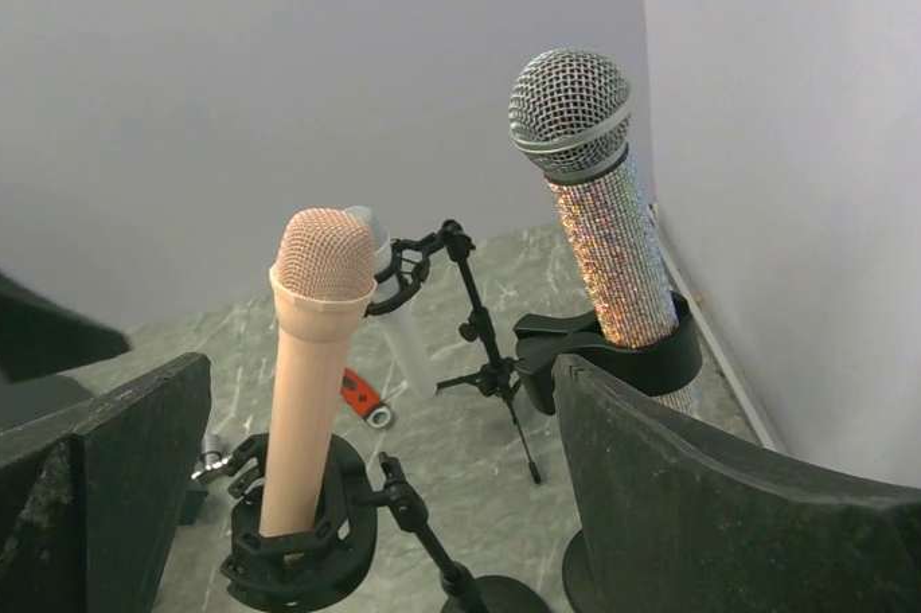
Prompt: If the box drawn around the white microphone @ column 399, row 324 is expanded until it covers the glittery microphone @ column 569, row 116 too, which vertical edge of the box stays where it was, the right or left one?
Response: Left.

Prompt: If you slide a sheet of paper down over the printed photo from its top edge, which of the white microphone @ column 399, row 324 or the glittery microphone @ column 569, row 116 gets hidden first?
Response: The glittery microphone.

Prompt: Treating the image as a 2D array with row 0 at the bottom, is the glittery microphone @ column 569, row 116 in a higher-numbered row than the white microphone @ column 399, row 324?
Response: Yes.

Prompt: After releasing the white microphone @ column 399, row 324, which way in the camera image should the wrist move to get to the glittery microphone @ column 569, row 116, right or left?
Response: Right.

